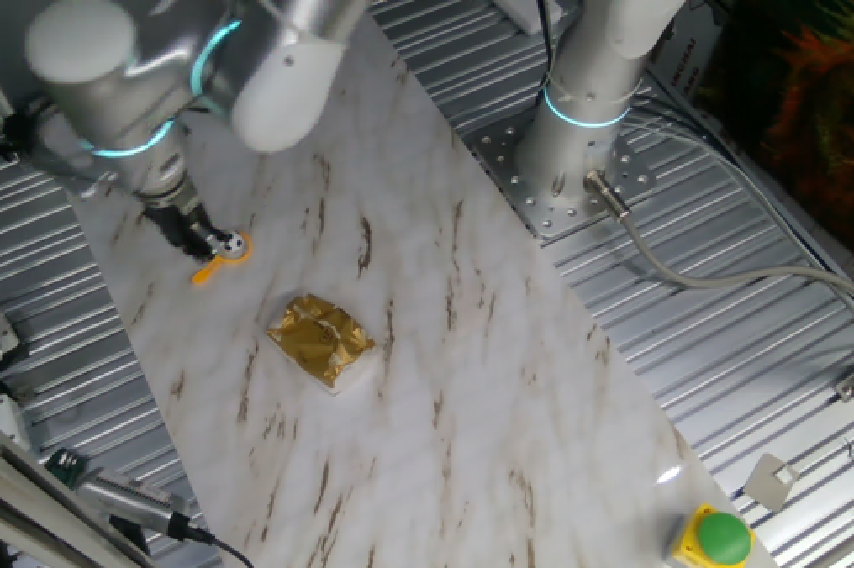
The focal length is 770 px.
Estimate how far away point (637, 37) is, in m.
0.94
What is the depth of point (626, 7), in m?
0.89
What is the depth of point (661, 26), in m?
0.95
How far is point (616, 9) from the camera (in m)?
0.90
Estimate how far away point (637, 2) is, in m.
0.88
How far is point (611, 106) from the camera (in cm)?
105.5
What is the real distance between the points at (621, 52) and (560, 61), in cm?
9.3
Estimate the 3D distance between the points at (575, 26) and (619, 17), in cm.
9.1
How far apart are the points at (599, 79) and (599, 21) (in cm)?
9.0
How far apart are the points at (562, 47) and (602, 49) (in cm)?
7.2
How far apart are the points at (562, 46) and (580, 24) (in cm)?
5.4
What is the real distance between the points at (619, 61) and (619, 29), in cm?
6.2
